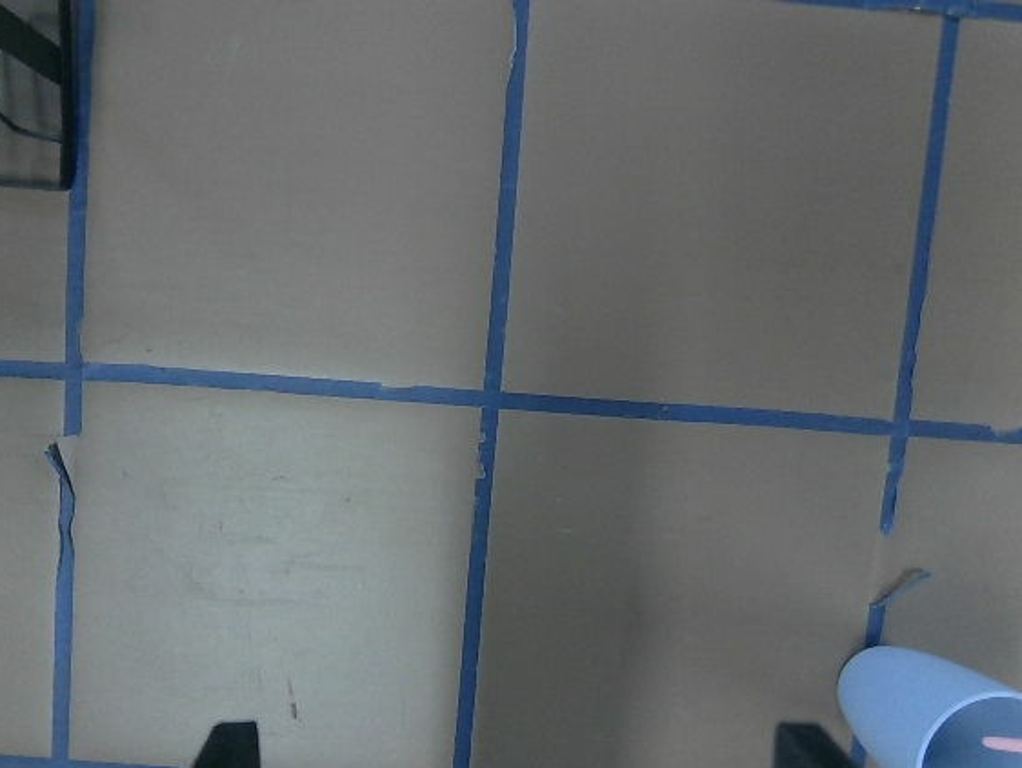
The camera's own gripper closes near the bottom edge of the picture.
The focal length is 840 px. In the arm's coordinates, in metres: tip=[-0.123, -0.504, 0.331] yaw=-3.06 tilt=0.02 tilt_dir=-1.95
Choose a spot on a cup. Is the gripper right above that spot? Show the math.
Cup: at (922, 710)
Spot straight below the gripper: (461, 489)
Gap right in the image ≈ 0.228 m
Gap up in the image ≈ -0.103 m
Image right, in the arm's axes = (cos(yaw), sin(yaw)) = (cos(-3.06), sin(-3.06)) = (-0.997, -0.082)
Image up, in the arm's axes = (-sin(yaw), cos(yaw)) = (0.082, -0.997)
Move = gap right · image right + gap up · image up = 0.228 · (-0.997, -0.082) + (-0.103) · (0.082, -0.997) = (-0.236, 0.084) m
Goal = tip + move = (-0.123, -0.504) + (-0.236, 0.084) = (-0.359, -0.420) m
Length of the move = √((-0.236)² + 0.084²) = 0.251 m
Lined up (within 0.02 m)? 0.251 ≥ 0.02, so no
